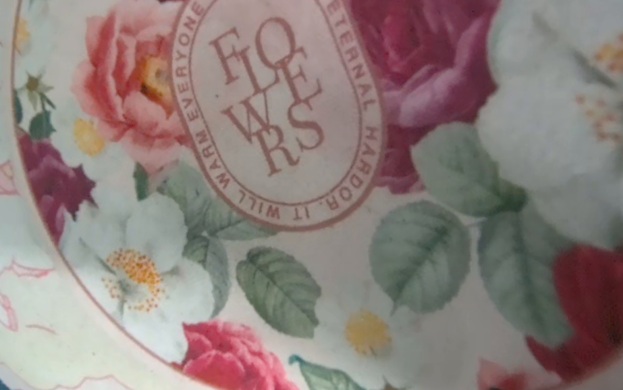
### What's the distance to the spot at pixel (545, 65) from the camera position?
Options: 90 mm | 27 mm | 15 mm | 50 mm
90 mm

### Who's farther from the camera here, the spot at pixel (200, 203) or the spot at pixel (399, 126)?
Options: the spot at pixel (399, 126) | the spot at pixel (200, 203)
the spot at pixel (200, 203)

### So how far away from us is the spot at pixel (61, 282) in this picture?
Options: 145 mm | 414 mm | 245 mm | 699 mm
145 mm

